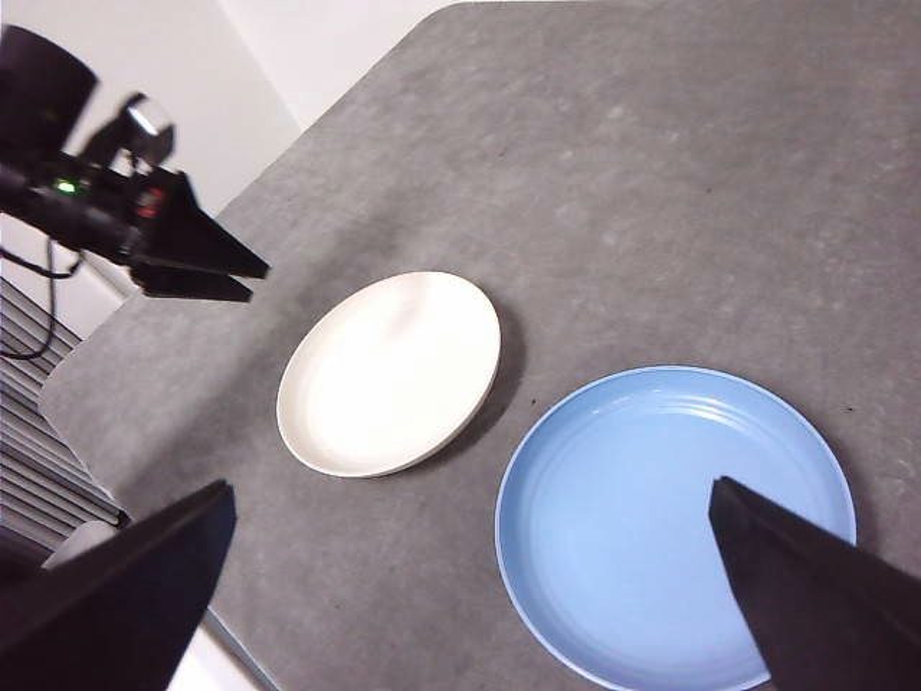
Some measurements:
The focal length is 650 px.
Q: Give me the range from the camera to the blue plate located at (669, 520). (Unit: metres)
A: 0.387 m
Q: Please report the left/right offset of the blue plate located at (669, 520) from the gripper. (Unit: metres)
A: 0.117 m right
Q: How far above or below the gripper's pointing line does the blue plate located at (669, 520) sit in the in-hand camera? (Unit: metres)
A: 0.166 m down
